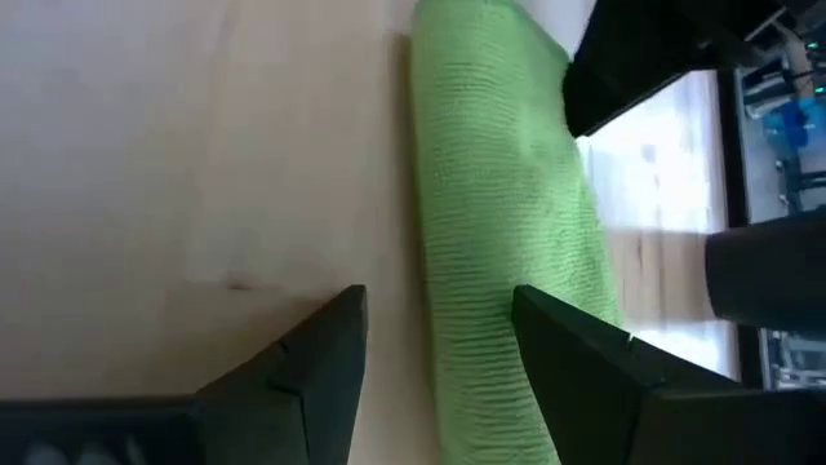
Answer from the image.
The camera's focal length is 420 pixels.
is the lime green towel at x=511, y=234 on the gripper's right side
yep
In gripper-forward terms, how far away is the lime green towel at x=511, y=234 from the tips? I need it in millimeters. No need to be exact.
approximately 10mm
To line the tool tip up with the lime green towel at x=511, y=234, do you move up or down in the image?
up
